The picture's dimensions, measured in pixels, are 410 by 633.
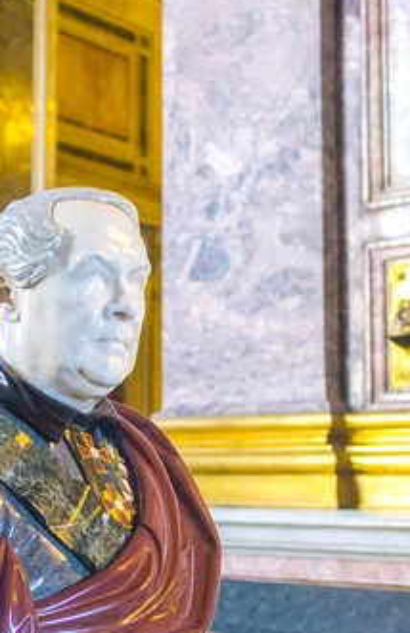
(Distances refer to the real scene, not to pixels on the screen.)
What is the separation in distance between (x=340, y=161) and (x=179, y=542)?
3.28 m

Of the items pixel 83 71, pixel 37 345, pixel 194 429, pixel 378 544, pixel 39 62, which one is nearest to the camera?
pixel 37 345

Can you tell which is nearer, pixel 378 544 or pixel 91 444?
pixel 91 444

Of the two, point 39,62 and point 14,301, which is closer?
point 14,301

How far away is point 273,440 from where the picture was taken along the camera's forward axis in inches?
198

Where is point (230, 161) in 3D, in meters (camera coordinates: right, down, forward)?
(0.11, -0.70, 5.33)

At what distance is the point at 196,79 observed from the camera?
18.0ft

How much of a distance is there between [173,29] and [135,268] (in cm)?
377

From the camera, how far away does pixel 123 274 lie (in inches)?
80.8

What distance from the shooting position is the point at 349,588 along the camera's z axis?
4.54 m

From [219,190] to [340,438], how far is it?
4.12 feet

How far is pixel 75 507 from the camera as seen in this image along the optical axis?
2024mm

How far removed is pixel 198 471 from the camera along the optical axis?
17.1 ft

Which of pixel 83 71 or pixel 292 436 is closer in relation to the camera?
pixel 292 436

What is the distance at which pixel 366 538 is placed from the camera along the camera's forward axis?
4.47 m

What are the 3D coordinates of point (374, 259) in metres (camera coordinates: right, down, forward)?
(0.71, -0.24, 5.02)

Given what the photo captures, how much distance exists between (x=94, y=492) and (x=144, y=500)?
11 centimetres

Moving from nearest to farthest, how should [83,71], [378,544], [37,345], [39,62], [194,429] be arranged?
[37,345]
[378,544]
[194,429]
[39,62]
[83,71]

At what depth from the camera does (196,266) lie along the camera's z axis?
537 centimetres

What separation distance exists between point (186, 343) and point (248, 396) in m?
0.40

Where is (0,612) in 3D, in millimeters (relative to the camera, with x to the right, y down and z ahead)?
(-316, 461, 1796)

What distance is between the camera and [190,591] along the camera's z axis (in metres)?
2.12

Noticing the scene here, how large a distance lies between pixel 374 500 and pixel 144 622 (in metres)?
3.06
